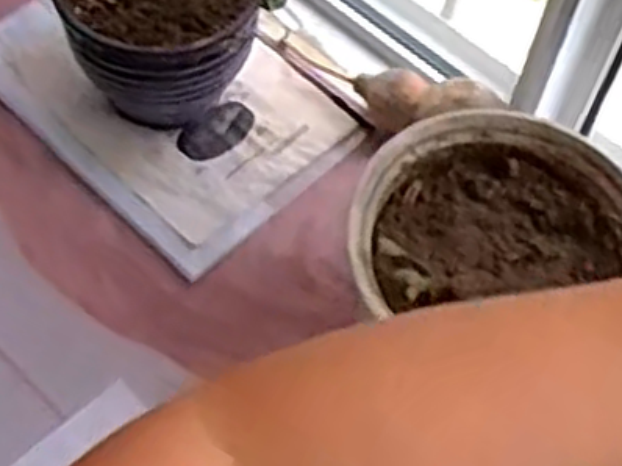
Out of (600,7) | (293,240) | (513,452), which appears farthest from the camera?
(293,240)

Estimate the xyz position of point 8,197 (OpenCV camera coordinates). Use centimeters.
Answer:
(-27.1, -3.2, 92.8)

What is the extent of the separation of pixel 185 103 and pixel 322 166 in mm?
142

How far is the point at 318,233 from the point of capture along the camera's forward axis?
0.96 m

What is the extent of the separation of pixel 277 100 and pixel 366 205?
0.976 ft

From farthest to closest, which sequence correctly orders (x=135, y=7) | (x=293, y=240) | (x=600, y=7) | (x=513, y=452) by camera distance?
(x=293, y=240) > (x=135, y=7) > (x=600, y=7) > (x=513, y=452)

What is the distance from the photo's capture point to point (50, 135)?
3.180 ft

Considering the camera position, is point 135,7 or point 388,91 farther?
point 388,91

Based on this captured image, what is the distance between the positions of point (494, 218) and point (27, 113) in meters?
0.46

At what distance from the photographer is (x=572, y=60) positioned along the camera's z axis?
0.83m

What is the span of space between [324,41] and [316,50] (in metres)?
0.02

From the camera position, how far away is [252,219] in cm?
94.1

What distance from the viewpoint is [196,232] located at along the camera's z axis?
3.017 feet

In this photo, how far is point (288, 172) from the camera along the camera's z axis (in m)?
0.97

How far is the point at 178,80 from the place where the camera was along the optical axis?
2.905ft

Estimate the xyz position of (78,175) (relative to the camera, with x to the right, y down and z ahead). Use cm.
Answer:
(-21.1, -5.2, 94.2)

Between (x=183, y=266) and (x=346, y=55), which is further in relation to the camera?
(x=346, y=55)

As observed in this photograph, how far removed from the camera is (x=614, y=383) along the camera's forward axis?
11.96 inches

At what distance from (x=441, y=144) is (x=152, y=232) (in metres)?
0.28

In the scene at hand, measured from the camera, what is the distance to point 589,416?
12.00 inches

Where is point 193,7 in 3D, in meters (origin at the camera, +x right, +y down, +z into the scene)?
(-0.100, -0.191, 0.864)

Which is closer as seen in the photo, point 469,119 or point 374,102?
point 469,119

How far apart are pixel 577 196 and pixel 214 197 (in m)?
0.33
